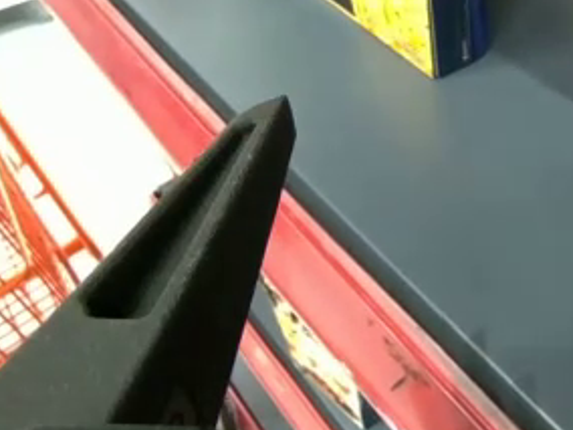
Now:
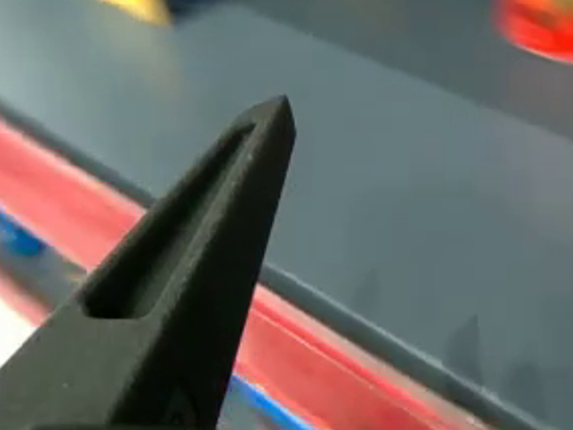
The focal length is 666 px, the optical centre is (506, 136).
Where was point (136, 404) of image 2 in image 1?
on the gripper
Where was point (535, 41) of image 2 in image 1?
out of view
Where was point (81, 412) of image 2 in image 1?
on the gripper
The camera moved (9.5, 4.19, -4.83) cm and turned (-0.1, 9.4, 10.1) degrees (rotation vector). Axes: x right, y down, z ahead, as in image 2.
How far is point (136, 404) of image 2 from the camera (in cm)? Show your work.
Same point in image 1: it moves with the camera, so can't triangulate
Depth by eye ≈ 6.8 cm
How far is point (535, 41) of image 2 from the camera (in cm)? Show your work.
Same point in image 1: out of view, so can't triangulate
Depth by eye ≈ 34.6 cm
